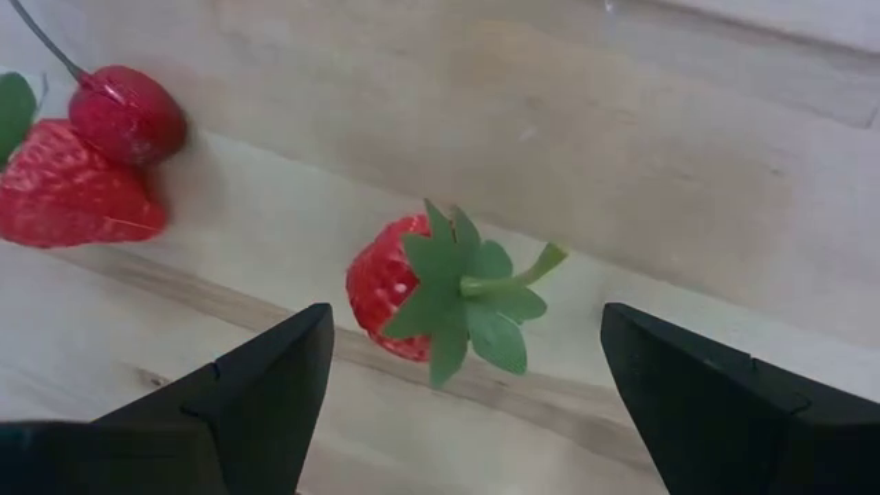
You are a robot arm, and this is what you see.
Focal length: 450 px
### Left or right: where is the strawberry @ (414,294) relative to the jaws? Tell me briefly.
That's left.

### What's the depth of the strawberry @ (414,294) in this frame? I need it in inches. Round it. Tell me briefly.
Its depth is about 3 in.

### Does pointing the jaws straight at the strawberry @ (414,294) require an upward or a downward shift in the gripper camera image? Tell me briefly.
Up.

